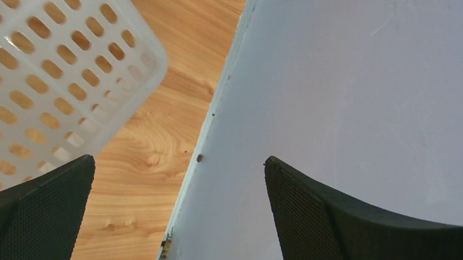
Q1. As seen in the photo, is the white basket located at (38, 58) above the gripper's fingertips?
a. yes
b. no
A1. a.

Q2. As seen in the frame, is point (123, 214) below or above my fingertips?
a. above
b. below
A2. b.

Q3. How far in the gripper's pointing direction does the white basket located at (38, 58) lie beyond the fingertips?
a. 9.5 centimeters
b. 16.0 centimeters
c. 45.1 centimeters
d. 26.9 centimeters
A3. a.

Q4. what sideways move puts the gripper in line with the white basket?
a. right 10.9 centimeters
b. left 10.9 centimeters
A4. b.

